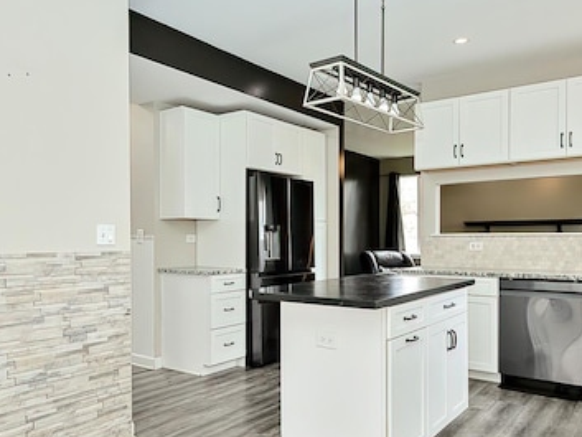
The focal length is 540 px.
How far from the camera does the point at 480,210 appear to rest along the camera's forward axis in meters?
5.23

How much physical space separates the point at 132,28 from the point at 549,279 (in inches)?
136

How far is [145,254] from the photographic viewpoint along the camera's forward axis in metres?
5.05

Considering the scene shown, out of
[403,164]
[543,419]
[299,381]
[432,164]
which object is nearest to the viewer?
[299,381]

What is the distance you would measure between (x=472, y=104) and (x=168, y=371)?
357 cm

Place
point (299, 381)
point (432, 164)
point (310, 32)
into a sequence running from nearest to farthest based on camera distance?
point (299, 381), point (310, 32), point (432, 164)

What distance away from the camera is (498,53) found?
4723 millimetres

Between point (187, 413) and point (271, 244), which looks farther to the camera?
point (271, 244)

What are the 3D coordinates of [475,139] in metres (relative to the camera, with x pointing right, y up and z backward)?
(1.61, 0.68, -4.80)

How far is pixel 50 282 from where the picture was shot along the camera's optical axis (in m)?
2.77

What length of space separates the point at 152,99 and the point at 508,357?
3706mm

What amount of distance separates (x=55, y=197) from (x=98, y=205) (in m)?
0.26

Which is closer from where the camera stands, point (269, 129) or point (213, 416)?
point (213, 416)

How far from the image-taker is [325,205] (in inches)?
239

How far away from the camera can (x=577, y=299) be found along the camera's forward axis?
3.89m

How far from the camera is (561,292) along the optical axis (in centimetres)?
395

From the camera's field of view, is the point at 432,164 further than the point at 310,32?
Yes

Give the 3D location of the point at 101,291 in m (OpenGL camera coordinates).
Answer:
(-1.07, -0.41, -3.02)

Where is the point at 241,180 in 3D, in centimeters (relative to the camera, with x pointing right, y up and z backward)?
(-46, 34, -502)

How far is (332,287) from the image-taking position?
2.96m

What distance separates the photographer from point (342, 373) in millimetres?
2612

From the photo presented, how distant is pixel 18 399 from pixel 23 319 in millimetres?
396

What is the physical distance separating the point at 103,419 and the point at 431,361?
186 cm
